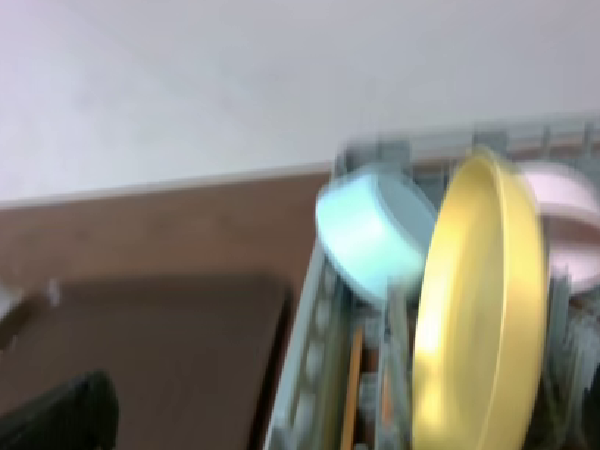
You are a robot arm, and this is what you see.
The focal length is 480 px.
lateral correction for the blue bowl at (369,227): Right
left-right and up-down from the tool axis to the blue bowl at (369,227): 2 cm to the right / 7 cm down
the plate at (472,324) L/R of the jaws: Right
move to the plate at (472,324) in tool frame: 8 cm to the right / 10 cm down / 17 cm forward
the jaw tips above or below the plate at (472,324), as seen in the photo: Below
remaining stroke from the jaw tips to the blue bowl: 24 cm
